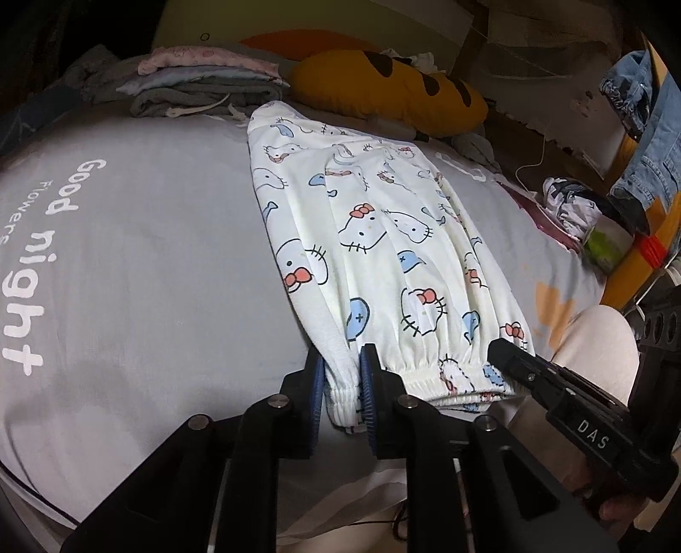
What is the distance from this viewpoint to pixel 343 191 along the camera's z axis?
190mm

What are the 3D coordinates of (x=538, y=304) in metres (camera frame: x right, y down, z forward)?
(0.216, 0.023, 0.222)

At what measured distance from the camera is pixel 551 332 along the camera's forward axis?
0.204 meters

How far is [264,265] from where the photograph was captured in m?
0.137

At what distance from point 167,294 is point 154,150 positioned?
0.196m

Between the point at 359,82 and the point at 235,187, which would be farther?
the point at 359,82

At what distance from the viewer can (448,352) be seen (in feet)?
0.453

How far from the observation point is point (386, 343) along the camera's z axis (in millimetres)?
126

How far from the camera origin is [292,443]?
65 millimetres

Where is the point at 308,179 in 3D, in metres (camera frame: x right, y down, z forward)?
(-0.023, -0.081, 0.192)

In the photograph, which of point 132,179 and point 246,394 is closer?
point 246,394

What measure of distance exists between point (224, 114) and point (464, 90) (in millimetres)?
777

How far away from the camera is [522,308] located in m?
0.203

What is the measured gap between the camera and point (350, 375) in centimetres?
11.1

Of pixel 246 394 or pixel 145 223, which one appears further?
pixel 145 223

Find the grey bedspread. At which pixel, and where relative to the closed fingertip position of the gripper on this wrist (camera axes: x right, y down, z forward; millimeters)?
(141, 264), offset (-103, -45, -23)

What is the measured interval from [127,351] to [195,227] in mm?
83

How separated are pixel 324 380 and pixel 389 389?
3.3cm
